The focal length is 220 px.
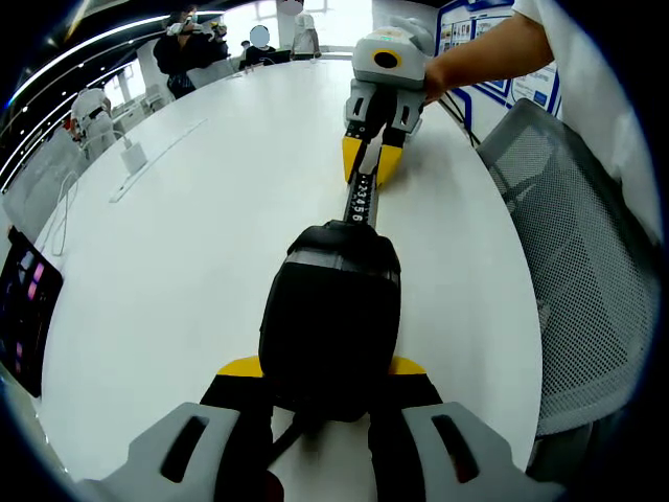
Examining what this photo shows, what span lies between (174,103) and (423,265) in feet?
3.985

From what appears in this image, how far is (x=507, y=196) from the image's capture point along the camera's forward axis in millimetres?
246

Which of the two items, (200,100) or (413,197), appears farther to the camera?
(200,100)

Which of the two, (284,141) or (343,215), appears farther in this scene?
(284,141)

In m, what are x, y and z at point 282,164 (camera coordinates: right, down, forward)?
(-0.055, -0.108, 0.246)

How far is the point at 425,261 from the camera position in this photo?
167mm

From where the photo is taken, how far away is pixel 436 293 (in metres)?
0.151

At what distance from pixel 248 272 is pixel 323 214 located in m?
0.083

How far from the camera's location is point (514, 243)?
181 mm

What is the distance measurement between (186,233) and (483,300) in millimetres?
275

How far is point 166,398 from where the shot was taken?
99 millimetres

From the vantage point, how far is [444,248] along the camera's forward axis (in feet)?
0.576

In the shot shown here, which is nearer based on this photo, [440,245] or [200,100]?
[440,245]

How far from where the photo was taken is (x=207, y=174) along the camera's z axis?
0.243 metres

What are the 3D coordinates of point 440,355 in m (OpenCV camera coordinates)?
(0.075, 0.068, 0.124)

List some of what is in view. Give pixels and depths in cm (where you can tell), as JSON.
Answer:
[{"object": "mesh chair", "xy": [570, 263]}, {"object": "case", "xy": [331, 315], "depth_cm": 6.3}]

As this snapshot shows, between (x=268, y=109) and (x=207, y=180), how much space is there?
0.880 feet

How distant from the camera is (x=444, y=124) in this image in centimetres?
36.4
